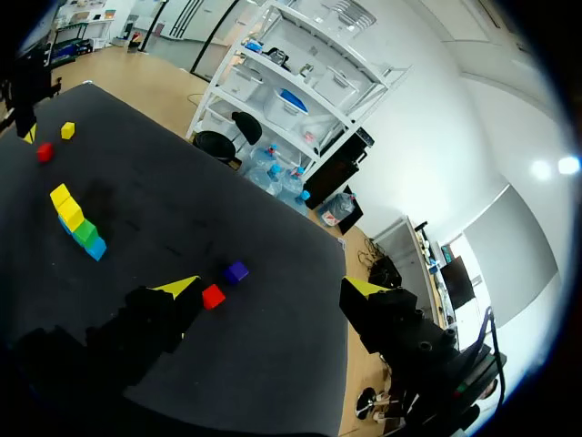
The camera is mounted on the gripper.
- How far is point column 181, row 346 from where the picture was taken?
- Roughly 0.211 metres from the viewpoint.
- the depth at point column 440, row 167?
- 1.708 metres or so.
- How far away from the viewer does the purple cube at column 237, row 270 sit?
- Somewhere near 0.324 metres.
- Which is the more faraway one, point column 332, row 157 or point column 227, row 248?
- Point column 332, row 157 is deeper.
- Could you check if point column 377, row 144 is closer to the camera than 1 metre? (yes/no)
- No
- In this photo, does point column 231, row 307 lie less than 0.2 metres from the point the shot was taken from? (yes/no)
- No
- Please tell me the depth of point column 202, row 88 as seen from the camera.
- About 2.397 metres from the camera.
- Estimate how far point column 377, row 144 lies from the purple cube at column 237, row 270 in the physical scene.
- Roughly 2.096 metres.
